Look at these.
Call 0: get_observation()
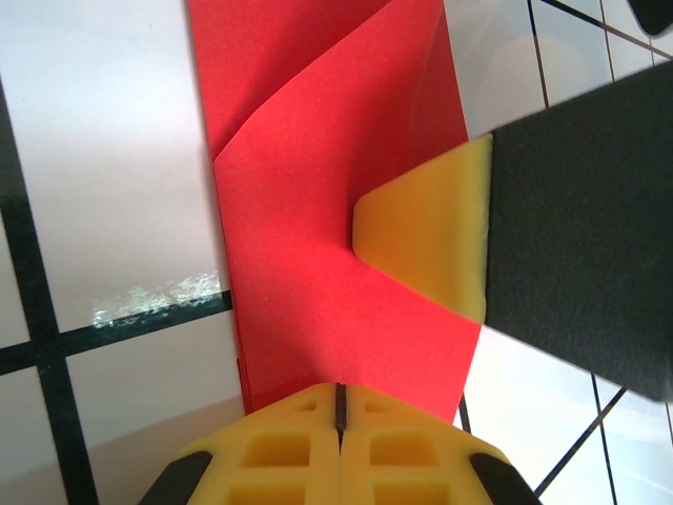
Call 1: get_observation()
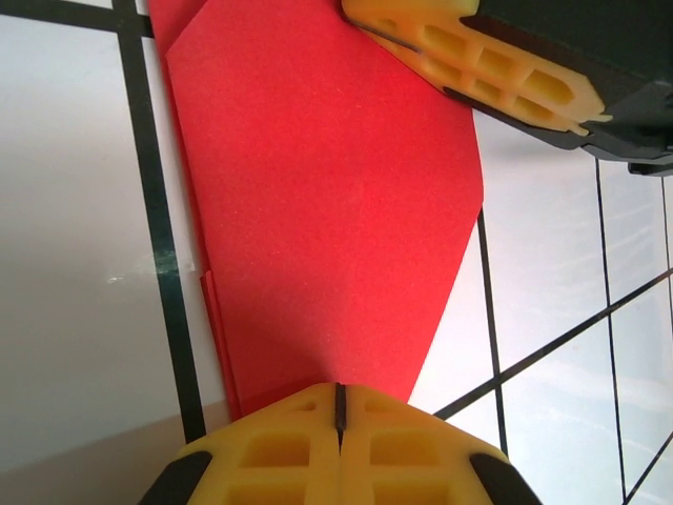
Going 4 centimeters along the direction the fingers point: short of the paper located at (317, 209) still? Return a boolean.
false

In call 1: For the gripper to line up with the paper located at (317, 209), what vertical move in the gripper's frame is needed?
up 3.9 centimeters

